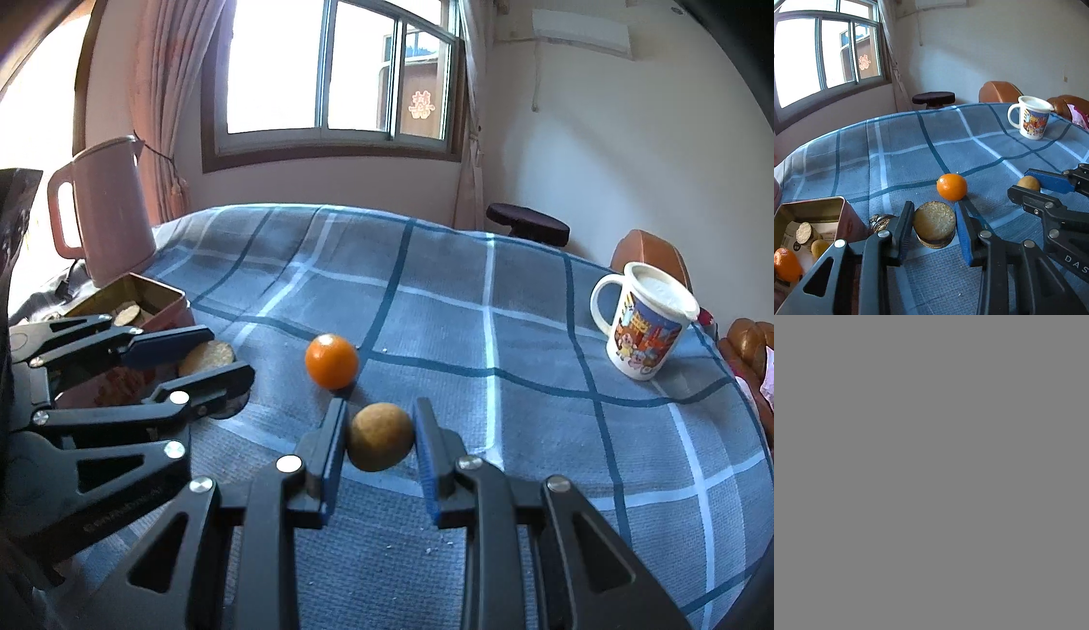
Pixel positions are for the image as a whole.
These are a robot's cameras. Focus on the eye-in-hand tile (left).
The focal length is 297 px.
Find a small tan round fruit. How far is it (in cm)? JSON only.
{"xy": [381, 444], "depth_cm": 10.1}
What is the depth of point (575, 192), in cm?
169.8
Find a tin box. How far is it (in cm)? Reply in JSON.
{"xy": [160, 296], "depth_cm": 23.4}
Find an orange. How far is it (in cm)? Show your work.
Position in the image: (331, 361)
Edges: (323, 334), (341, 389)
Span in the image = √((341 - 323)² + (389 - 334)²) = 58 px
Actual span ≈ 3.9 cm
Distance = focal length · actual span / span in the image = 297 · 3.9 / 58 = 20.0 cm
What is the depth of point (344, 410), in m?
0.109
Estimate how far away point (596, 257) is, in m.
1.788
